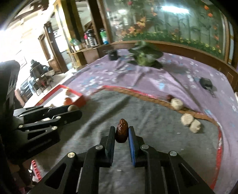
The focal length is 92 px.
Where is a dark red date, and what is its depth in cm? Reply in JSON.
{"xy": [122, 130], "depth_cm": 11.2}
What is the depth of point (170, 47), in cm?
85.5
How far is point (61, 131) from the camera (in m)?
0.206
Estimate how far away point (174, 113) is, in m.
0.184
